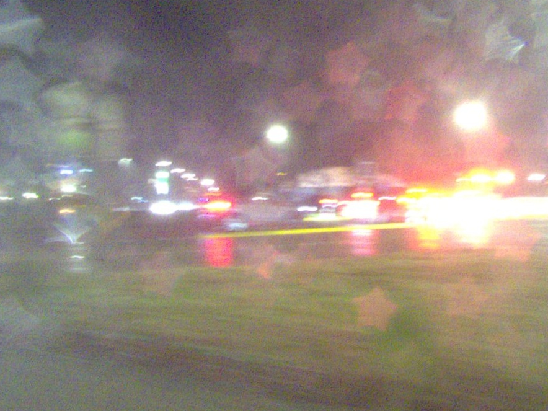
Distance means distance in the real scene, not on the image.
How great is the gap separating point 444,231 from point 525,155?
59.0 ft

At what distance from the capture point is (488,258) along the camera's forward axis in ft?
35.7

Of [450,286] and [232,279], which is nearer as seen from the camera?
[450,286]

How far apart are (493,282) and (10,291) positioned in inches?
259

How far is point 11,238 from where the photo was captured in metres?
22.7

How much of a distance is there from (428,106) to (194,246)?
745 cm

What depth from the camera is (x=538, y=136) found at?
43301mm

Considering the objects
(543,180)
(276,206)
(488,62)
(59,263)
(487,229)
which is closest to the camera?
(488,62)

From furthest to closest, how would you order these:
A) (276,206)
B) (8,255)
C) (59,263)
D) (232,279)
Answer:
(276,206) > (8,255) > (59,263) > (232,279)

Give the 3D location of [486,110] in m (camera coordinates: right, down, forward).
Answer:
(4.60, -2.00, 13.18)

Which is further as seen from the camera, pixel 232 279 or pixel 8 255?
pixel 8 255

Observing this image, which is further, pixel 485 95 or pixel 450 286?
pixel 485 95

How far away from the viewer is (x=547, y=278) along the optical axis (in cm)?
836

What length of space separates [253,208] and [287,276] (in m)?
13.7

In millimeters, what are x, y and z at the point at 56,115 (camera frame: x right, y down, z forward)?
(-3017, -1212, 8707)

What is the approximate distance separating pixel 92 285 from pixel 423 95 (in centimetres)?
835

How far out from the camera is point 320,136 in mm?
48061

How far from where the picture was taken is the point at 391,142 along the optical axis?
78.2 m

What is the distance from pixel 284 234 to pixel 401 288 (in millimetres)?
13677

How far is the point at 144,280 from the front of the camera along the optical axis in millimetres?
9506

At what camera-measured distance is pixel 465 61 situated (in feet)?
43.3

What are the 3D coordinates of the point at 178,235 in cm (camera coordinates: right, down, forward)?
(-341, 103, 2232)

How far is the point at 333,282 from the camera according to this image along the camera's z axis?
8.85 m
